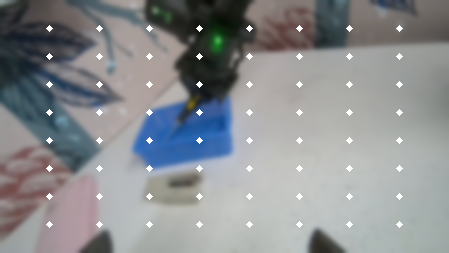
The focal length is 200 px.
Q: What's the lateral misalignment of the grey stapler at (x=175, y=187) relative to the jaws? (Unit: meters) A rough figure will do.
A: left by 0.05 metres
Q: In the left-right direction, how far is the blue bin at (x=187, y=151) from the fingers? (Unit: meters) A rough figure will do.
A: left by 0.04 metres
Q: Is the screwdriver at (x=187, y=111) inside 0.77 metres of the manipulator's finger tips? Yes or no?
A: yes
